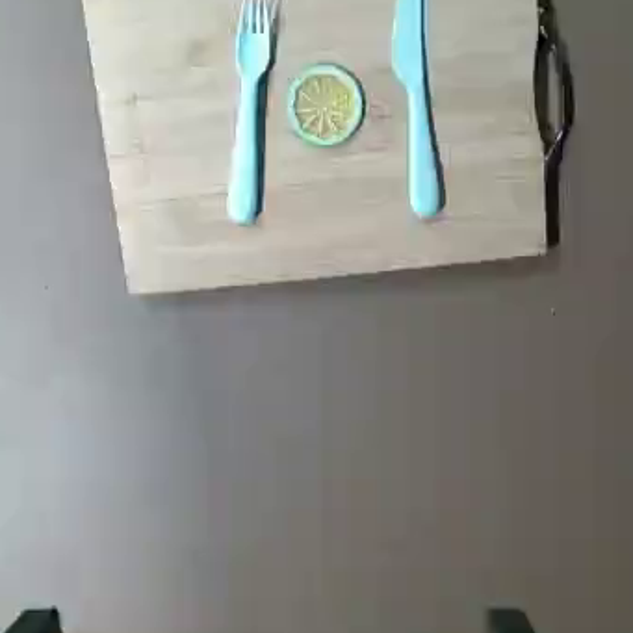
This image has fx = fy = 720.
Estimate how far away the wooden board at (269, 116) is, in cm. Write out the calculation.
Physical size ~ 32.7 cm
Opposite edges: (104, 137), (531, 84)
Apparent size = sqrt((531 - 104)**2 + (137 - 84)**2) = 430 px
Distance = focal length * physical size / apparent size = 720 * 32.7 / 430 = 54.8 cm
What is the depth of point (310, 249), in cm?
56.5
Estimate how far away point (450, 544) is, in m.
0.622
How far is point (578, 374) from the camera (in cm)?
58.0
